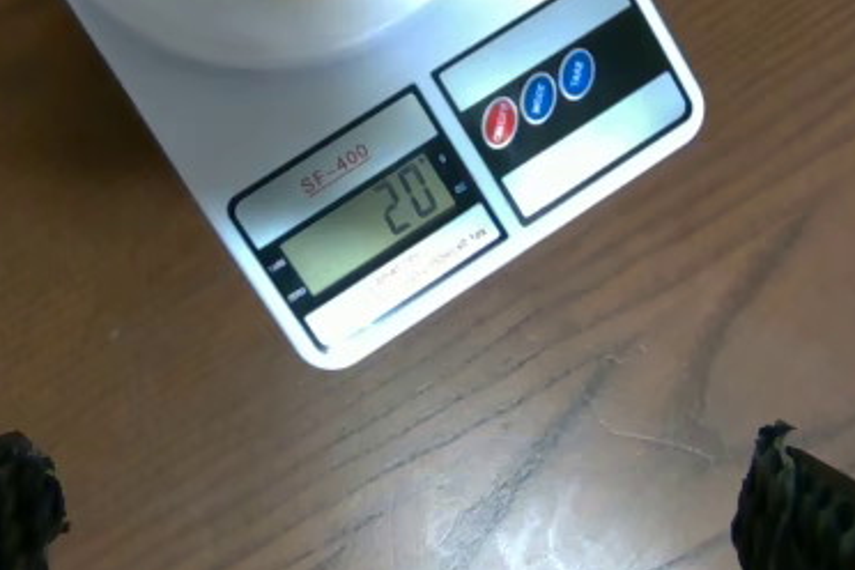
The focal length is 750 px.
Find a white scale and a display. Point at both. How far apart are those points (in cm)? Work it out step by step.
White scale: at (384, 164), depth ≈ 22.5 cm
Display: at (384, 214), depth ≈ 22.6 cm
Gap across the image ≈ 1.5 cm
Depth gap = 22.6 - 22.5 = 0.1 cm
Straight-line distance = √(gap across the image² + depth gap²) = √(1.5² + 0.1²) = 1.5 cm
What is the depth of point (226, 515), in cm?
23.7
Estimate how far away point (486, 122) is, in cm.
22.8
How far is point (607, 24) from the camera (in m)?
0.232
